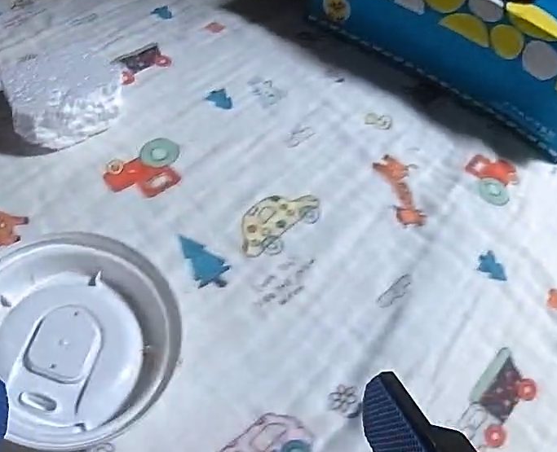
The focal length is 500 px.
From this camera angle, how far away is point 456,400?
0.203m

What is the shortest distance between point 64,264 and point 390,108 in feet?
0.730

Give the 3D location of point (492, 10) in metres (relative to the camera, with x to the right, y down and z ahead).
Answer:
(0.137, -0.131, 0.271)

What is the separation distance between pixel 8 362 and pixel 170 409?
7.0 centimetres

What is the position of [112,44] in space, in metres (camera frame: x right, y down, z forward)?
(-0.110, -0.127, 0.317)

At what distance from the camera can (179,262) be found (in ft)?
0.737

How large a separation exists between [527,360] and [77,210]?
23.4 cm

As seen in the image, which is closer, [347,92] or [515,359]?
[515,359]

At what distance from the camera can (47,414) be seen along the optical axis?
0.170 m

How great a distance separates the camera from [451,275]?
24.3cm

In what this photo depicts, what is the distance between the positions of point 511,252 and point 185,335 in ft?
0.591

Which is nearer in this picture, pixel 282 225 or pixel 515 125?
pixel 282 225

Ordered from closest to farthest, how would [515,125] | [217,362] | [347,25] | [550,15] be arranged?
[217,362] → [550,15] → [515,125] → [347,25]

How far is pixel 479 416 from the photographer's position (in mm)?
200

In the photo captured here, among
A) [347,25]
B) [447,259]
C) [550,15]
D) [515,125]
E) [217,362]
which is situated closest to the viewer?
[217,362]

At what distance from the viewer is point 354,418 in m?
0.193

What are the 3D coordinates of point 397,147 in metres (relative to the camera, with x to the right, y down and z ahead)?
(0.073, -0.047, 0.297)

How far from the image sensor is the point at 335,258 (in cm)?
24.1

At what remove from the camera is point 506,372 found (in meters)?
0.215

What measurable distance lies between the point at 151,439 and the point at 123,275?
0.073m

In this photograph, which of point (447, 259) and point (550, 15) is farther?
point (550, 15)

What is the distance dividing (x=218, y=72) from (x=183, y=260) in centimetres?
14.5

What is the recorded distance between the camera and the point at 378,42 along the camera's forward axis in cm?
34.5
